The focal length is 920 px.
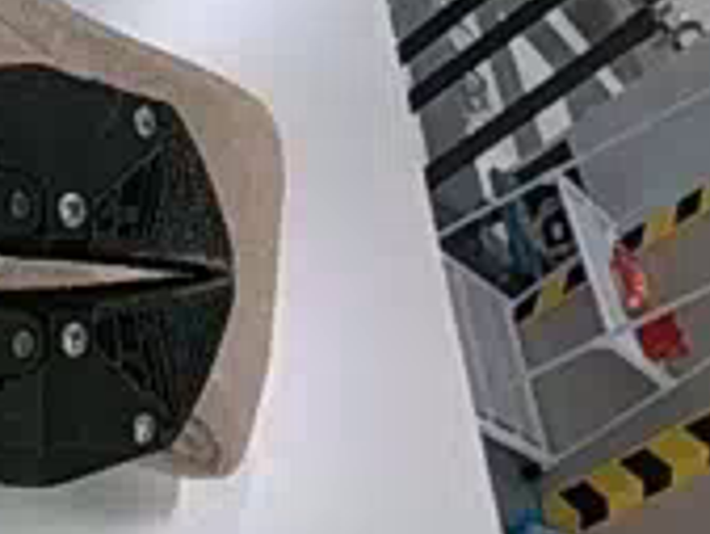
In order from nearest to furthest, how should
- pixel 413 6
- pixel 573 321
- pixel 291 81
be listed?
pixel 291 81, pixel 573 321, pixel 413 6

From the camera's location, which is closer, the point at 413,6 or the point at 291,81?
the point at 291,81

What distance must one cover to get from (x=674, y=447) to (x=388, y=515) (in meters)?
1.86

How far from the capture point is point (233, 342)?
33.5 cm

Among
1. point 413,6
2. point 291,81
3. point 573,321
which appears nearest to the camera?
point 291,81

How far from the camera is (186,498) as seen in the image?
34.6cm

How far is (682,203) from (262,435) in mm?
2232

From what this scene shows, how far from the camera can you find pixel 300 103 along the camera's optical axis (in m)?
0.59

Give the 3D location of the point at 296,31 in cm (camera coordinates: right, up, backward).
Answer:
(-3.7, 16.1, -64.3)

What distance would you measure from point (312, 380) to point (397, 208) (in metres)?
0.20

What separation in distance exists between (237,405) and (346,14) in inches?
18.35

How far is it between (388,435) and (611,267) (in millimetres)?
1801

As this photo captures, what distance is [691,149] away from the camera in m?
2.43

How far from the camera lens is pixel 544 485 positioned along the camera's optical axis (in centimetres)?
229.3

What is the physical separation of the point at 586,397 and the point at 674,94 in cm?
96.3

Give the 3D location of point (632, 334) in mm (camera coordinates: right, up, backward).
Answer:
(621, -151, -1975)

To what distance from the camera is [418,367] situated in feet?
1.68

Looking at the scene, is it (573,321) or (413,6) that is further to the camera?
(413,6)

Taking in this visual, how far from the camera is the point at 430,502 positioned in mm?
452

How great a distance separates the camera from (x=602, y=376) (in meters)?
2.30

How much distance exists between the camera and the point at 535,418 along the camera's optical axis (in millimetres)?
2348

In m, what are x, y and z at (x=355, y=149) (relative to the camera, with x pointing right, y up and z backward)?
(0.003, 0.077, -0.609)
